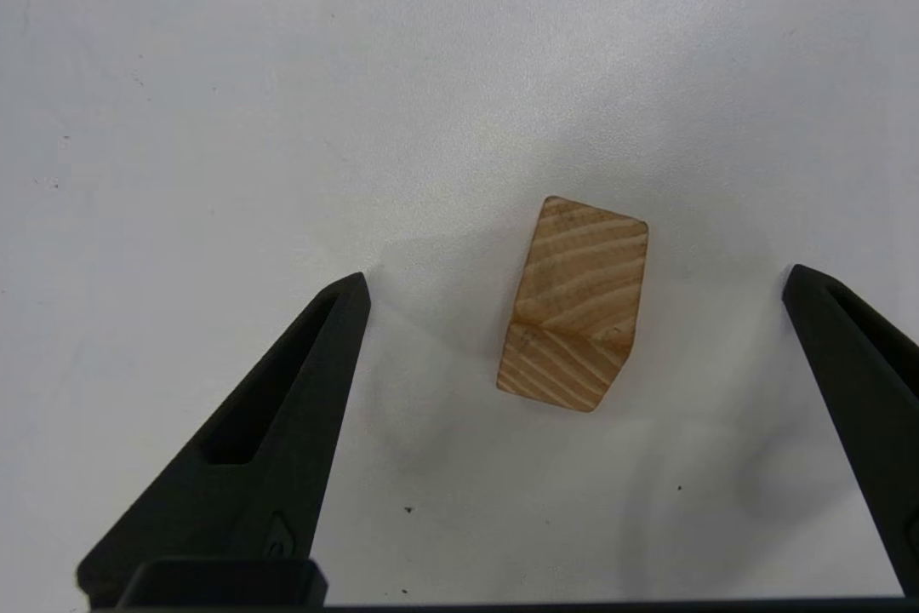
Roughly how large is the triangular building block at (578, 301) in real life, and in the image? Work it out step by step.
Real size ~ 4.6 cm
Edge pixels: (552, 404), (603, 209)
Apparent size = sqrt((603 - 552)**2 + (404 - 209)**2) = 202 px
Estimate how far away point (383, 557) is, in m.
0.146
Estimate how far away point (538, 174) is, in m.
0.123
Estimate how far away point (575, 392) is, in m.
0.125
